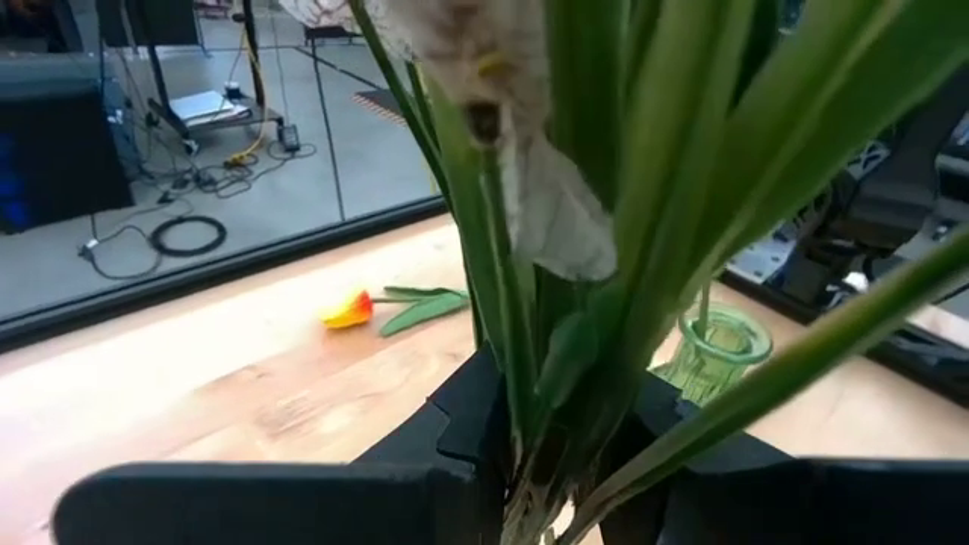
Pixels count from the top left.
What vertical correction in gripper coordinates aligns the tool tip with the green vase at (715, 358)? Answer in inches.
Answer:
Shift 2.9 inches down.
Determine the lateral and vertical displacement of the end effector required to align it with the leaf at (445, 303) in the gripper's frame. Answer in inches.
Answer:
Shift 2.0 inches left and 5.0 inches down.
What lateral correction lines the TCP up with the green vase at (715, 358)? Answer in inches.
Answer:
That's 4.3 inches right.
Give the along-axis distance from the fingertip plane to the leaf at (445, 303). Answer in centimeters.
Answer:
Roughly 33.3 centimeters ahead of the tips.
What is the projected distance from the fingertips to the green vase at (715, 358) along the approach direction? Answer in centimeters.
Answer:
13.2 centimeters forward.
